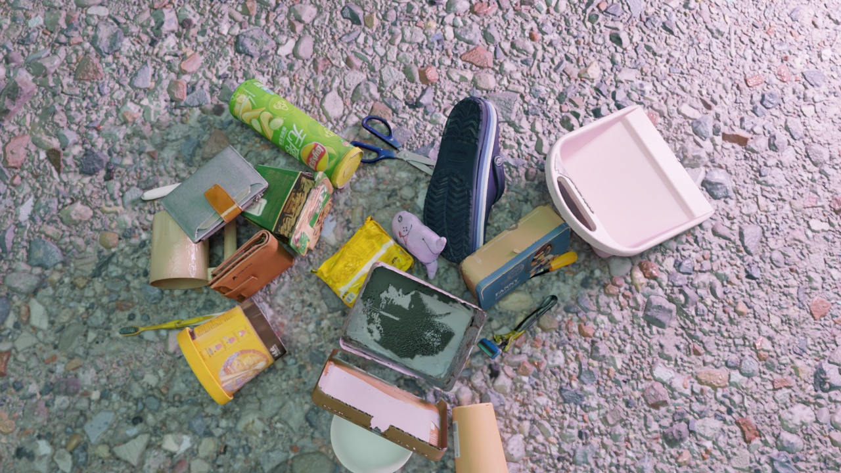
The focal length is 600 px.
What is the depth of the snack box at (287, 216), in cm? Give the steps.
Endpoints: (321, 171), (297, 254)
True size: about 12.9 cm
Size in the image = sqrt((321 - 297)^2 + (254 - 171)^2) = 86 px
Distance = focal length * true size / size in the image = 600 * 12.9 / 86 = 90.0 cm
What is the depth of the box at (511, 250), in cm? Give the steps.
Endpoints: (469, 290), (568, 225)
True size: about 17.6 cm
Size in the image = sqrt((568 - 469)^2 + (290 - 225)^2) = 118 px
Distance = focal length * true size / size in the image = 600 * 17.6 / 118 = 89.5 cm
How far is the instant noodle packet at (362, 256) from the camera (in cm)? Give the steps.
Endpoints: (334, 293), (392, 238)
True size: about 12.1 cm
Size in the image = sqrt((392 - 334)^2 + (293 - 238)^2) = 80 px
Distance = focal length * true size / size in the image = 600 * 12.1 / 80 = 90.8 cm
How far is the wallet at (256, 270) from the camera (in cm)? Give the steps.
Endpoints: (221, 294), (281, 243)
True size: about 11.2 cm
Size in the image = sqrt((281 - 221)^2 + (294 - 243)^2) = 79 px
Distance = focal length * true size / size in the image = 600 * 11.2 / 79 = 85.1 cm
